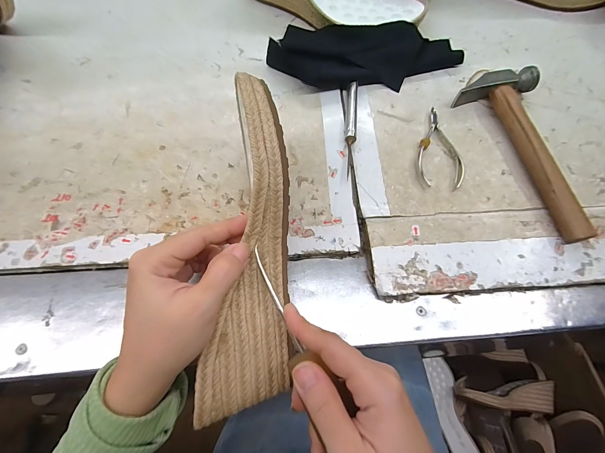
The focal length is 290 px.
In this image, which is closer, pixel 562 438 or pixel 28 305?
pixel 28 305

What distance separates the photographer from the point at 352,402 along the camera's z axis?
17.6cm

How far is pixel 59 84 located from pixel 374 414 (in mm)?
458

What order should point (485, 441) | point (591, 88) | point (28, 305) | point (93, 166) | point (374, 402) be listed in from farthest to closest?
point (485, 441), point (591, 88), point (93, 166), point (28, 305), point (374, 402)

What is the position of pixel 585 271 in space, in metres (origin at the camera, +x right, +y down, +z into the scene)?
(0.260, 0.041, 0.269)

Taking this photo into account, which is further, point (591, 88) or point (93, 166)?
point (591, 88)

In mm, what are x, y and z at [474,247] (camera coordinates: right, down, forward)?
(162, 19, 276)

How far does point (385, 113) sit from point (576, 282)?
247 mm

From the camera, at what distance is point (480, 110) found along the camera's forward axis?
0.338 meters

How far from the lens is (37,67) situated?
1.158 feet

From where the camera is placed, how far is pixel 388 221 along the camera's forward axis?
285mm

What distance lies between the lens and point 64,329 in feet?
0.854

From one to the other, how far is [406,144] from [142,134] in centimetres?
28.8

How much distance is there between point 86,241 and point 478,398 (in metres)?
0.793

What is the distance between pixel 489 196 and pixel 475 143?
2.62 inches

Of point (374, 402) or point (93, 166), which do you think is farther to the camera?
point (93, 166)

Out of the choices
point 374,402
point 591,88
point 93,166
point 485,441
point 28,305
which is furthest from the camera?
point 485,441

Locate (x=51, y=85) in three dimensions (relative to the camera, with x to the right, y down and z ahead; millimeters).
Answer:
(-294, -165, 344)

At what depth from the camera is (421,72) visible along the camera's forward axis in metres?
0.358

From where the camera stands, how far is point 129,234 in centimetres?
27.3

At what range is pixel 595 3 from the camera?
1.300 feet

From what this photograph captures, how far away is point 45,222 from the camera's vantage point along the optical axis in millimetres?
276

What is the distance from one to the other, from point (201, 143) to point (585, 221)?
37.7cm
